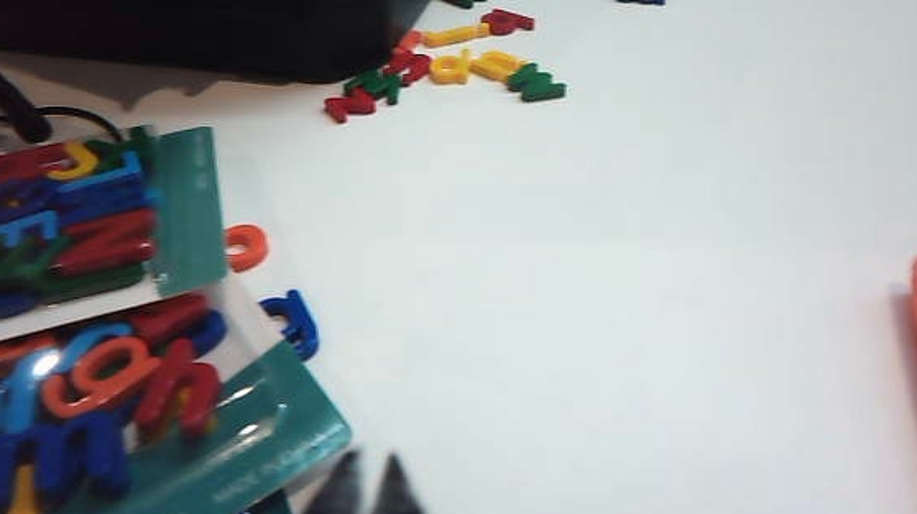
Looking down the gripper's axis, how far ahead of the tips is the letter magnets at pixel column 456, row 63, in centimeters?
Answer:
Around 34.8 cm to go.
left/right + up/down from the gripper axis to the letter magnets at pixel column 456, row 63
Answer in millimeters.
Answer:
In gripper coordinates, pointing the fingers straight at the letter magnets at pixel column 456, row 63 calls for a shift of 13 mm right and 67 mm down.
